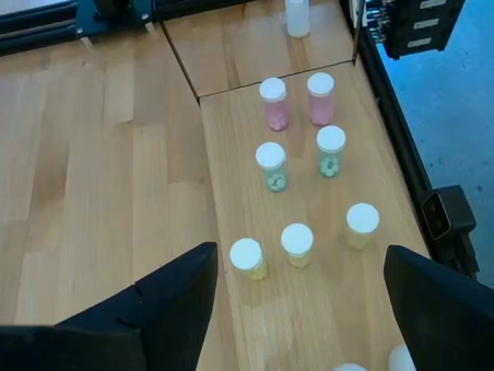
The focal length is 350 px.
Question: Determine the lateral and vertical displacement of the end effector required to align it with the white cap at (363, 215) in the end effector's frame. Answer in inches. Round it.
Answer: To center the white cap at (363, 215) on the tool axis, the gripper moves 3 inches right and 2 inches down.

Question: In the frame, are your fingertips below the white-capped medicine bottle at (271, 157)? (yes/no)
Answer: Yes.

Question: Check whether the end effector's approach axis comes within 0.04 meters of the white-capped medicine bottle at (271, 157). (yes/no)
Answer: yes

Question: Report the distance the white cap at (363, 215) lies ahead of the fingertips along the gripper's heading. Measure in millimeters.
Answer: Roughly 178 millimeters ahead of the tips.

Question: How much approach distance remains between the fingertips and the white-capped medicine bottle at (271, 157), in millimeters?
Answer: The white-capped medicine bottle at (271, 157) is 226 millimeters ahead.

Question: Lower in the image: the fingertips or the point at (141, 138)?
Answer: The fingertips are lower in the image.

